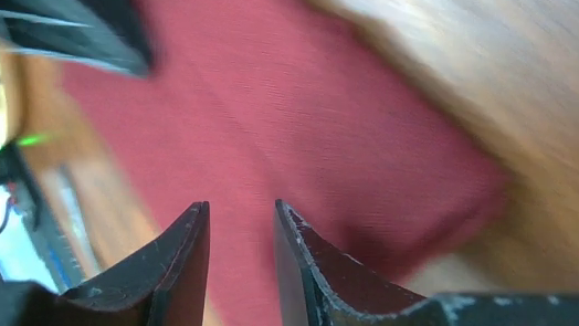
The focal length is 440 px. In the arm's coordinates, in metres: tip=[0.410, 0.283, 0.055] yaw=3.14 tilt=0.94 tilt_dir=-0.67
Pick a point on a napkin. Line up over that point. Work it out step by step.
Napkin: at (324, 118)
Where the gripper would land: (300, 184)
Offset right in the image ≈ 0.009 m
Offset up in the image ≈ 0.028 m
Image right, in the arm's axes = (cos(yaw), sin(yaw)) = (cos(3.14), sin(3.14)) = (-1.000, 0.002)
Image up, in the arm's axes = (-sin(yaw), cos(yaw)) = (-0.002, -1.000)
Move = offset right · image right + offset up · image up = 0.009 · (-1.000, 0.002) + 0.028 · (-0.002, -1.000) = (-0.009, -0.028) m
Goal = tip + move = (0.410, 0.283) + (-0.009, -0.028) = (0.401, 0.255) m
Length of the move = √((-0.009)² + (-0.028)²) = 0.029 m
Lined up before the move (within 0.02 m)? 0.029 ≥ 0.02, so no
